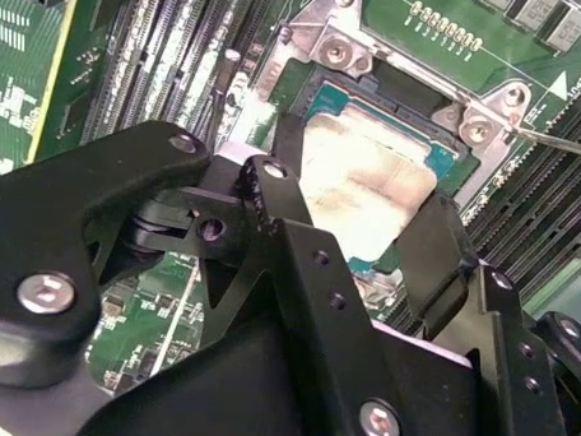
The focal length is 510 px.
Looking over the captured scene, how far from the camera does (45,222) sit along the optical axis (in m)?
0.075

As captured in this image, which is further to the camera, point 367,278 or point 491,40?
point 367,278

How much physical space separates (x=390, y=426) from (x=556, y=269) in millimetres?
132

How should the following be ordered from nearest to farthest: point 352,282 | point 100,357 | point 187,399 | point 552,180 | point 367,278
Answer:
point 187,399
point 352,282
point 552,180
point 367,278
point 100,357

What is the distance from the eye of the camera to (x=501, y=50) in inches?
5.21

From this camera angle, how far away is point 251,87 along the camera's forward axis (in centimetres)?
14.3

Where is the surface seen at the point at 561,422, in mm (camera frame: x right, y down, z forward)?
(45, 34, 82)

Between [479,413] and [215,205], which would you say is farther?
[215,205]

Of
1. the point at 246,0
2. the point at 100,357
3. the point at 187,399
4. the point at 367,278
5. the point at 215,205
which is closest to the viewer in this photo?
the point at 187,399

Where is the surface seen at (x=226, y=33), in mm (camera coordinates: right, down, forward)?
(-17, -49, 135)

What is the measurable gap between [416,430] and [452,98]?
95mm

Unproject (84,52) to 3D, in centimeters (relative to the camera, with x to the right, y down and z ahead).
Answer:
(-4.9, -3.9, 12.2)

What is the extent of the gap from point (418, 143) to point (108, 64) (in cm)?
8.9

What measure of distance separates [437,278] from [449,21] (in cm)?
6.8

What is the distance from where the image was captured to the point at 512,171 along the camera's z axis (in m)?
0.152

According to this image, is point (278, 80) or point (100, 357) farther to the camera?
point (100, 357)

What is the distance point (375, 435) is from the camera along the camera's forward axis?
6.3 cm

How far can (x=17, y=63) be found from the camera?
0.480 ft

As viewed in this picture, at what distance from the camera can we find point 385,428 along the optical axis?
0.064 m

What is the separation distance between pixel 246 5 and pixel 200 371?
0.320 ft

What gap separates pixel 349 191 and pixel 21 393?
0.105m

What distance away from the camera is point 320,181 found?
15.0cm

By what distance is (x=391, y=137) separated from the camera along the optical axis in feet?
0.461
